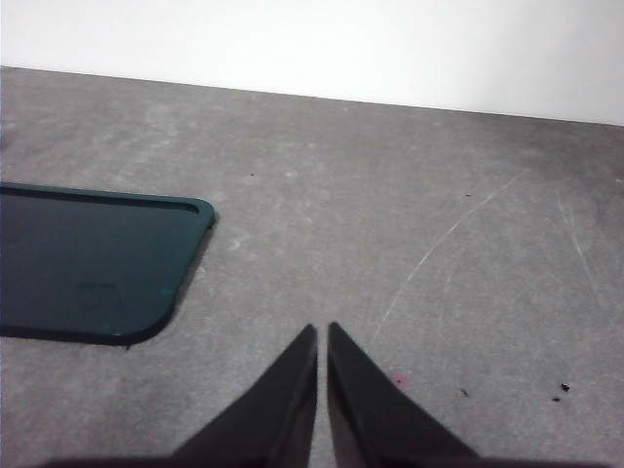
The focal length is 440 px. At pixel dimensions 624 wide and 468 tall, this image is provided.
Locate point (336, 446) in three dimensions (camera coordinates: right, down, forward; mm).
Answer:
(4, 52, 107)

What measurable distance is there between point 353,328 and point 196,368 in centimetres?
9.9

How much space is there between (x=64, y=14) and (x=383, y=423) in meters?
0.77

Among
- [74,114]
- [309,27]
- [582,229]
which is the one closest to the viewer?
[582,229]

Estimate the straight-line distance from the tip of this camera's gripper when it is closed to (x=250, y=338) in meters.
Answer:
0.16

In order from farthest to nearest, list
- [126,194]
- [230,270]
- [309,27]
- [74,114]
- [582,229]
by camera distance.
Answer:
[309,27] → [74,114] → [582,229] → [126,194] → [230,270]

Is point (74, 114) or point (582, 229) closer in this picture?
point (582, 229)

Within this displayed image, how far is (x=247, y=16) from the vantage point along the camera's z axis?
630 mm

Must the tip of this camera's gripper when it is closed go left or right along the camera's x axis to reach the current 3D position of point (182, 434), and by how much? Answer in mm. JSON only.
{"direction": "left", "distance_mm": 68}

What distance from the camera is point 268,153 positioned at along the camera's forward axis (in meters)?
0.50

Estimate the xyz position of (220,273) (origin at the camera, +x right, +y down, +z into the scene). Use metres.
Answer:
(-0.072, 0.030, 0.319)

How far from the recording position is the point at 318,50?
0.65 metres

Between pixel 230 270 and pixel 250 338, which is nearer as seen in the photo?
pixel 250 338

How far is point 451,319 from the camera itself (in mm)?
299

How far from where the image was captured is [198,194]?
16.15 inches

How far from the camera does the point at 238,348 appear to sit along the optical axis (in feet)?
0.86

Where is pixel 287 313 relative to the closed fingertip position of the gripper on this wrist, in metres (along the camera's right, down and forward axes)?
(-0.023, 0.024, 0.167)

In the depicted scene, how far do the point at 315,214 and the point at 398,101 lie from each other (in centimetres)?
36.5

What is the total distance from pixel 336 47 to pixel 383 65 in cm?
7.5

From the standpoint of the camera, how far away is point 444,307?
30.9 cm

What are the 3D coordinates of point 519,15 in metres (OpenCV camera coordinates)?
(0.276, -0.302, 0.612)

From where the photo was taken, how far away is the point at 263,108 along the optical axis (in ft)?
2.06

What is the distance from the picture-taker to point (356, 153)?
52.1cm

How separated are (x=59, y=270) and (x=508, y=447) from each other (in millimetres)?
296

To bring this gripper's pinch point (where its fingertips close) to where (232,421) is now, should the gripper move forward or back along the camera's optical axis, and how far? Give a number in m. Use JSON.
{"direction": "back", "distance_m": 0.048}

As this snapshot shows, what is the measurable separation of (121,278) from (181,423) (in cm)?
12.3

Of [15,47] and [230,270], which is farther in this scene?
[15,47]
